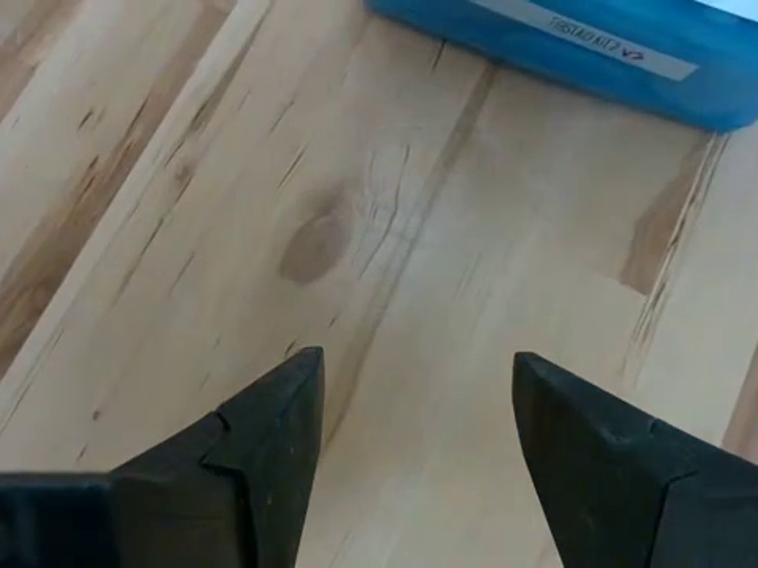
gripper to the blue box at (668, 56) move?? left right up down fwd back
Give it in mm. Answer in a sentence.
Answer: The blue box is 80 mm right, 70 mm up and 77 mm forward.
